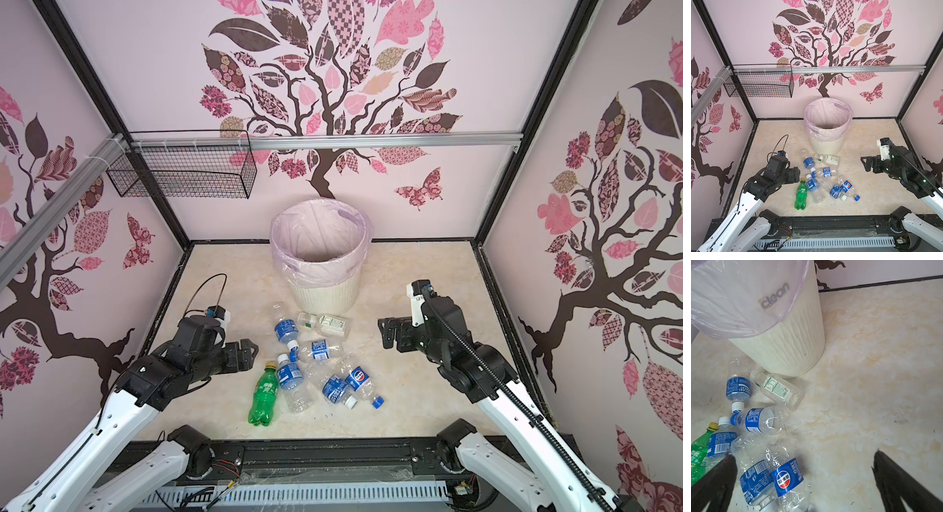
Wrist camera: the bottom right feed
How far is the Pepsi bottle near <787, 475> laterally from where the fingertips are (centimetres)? 3.0 centimetres left
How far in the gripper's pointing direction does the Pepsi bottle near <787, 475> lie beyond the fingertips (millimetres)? 99 millimetres
